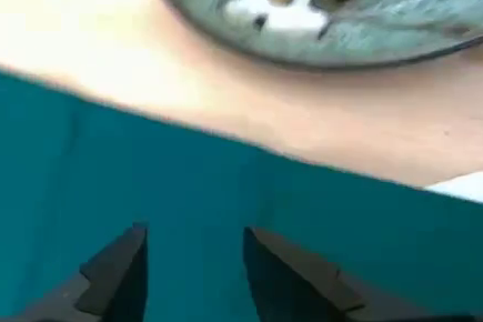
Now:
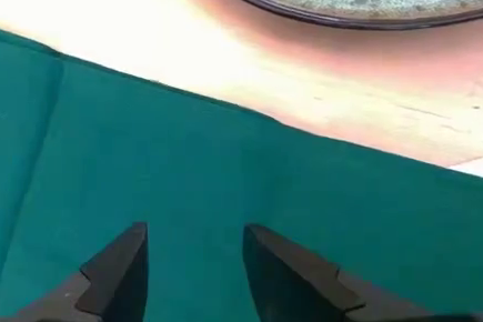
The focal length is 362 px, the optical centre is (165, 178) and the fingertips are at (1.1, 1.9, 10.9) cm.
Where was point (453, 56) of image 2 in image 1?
[427, 88]
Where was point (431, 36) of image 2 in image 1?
[403, 71]
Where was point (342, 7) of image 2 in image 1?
[315, 52]
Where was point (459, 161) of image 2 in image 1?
[434, 180]
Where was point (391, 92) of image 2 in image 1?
[371, 122]
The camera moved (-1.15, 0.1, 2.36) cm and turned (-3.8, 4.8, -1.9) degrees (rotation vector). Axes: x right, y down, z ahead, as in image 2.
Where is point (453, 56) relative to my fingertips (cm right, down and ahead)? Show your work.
Same point in image 1: (427, 88)
Lens distortion: small
Without the rotation = (427, 88) rotated by (3.8, -4.8, 1.9) degrees = (390, 76)
Shift in x = 390 − 453 = -63 px
Pixels from centre = 390 − 165 = 225 px
Depth = (focal length × move right − pixels from centre × move ahead) ÷ shift = (362 × (-1.15) − 225 × 2.36) ÷ (-63) = (-416.3 − 531) ÷ (-63) = -947.3 ÷ (-63) = 15.0 cm
Right of the camera ≈ 12.1 cm
Down from the camera ≈ -5.2 cm
Offset = (right, down, depth) − fingertips = (12.1, -5.2, 15.0) − (1.1, 1.9, 10.9) = (11.0, -7.1, 4.1) cm
Between the fingers? no
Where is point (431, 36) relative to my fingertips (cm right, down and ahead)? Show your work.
Same point in image 1: (403, 71)
Lens distortion: small
Without the rotation = (403, 71) rotated by (3.8, -4.8, 1.9) degrees = (370, 58)
Shift in x = 370 − 431 = -61 px
Pixels from centre = 370 − 165 = 205 px
Depth = (focal length × move right − pixels from centre × move ahead) ÷ shift = (362 × (-1.15) − 205 × 2.36) ÷ (-61) = (-416.3 − 483.8) ÷ (-61) = -900.1 ÷ (-61) = 14.8 cm
Right of the camera ≈ 11.0 cm
Down from the camera ≈ -5.9 cm
Offset = (right, down, depth) − fingertips = (11.0, -5.9, 14.8) − (1.1, 1.9, 10.9) = (9.9, -7.8, 3.9) cm
Between the fingers? no
